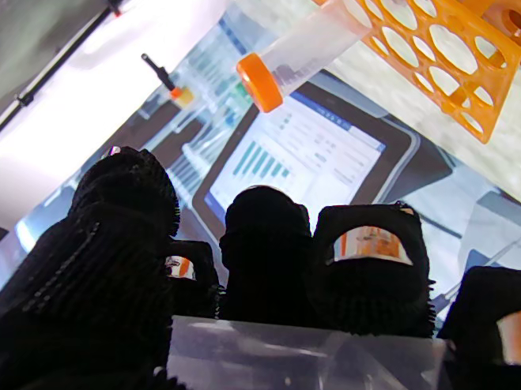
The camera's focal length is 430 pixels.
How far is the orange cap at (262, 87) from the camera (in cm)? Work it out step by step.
Physical size: about 3.3 cm
Edge pixels: (243, 57), (275, 107)
Size in pixels = sqrt((275 - 243)^2 + (107 - 57)^2) = 59 px
Distance = focal length * physical size / size in pixels = 430 * 3.3 / 59 = 24.1 cm
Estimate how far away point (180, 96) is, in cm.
102.4
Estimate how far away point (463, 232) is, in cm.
61.5
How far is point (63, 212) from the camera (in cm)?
112.6
